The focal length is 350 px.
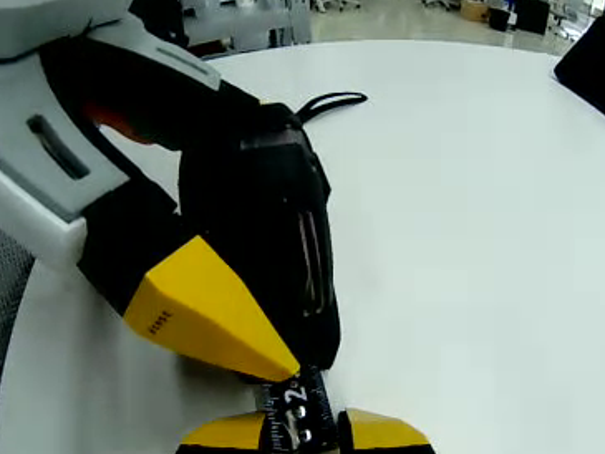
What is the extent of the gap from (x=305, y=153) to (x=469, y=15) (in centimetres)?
451.4

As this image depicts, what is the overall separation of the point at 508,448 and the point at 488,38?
3846 mm

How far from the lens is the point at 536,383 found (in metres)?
0.119

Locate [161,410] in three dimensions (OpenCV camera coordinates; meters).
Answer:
(-0.059, 0.076, 0.124)

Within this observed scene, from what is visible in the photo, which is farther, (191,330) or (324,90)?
(324,90)

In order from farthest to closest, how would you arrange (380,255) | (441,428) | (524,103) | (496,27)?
(496,27) → (524,103) → (380,255) → (441,428)

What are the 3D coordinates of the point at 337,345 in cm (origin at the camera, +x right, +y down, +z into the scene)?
(1.2, 4.1, 11.8)

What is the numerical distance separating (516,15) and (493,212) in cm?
468.1

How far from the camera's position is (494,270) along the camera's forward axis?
163 mm

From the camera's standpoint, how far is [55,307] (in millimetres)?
161

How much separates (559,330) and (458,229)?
8.1 centimetres

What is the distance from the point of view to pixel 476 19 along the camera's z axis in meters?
3.276

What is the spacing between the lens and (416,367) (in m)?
0.133

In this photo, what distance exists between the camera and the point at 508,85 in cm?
33.5

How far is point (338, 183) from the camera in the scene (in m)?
0.218

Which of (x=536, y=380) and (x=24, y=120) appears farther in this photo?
(x=536, y=380)

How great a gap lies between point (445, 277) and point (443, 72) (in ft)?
0.954

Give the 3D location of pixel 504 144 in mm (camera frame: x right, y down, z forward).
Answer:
(163, -68, 245)

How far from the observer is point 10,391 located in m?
0.122

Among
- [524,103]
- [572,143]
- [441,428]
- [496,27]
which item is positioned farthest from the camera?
[496,27]

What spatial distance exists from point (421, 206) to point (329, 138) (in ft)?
0.302

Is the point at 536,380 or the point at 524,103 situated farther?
the point at 524,103

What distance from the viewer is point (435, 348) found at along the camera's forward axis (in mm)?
138
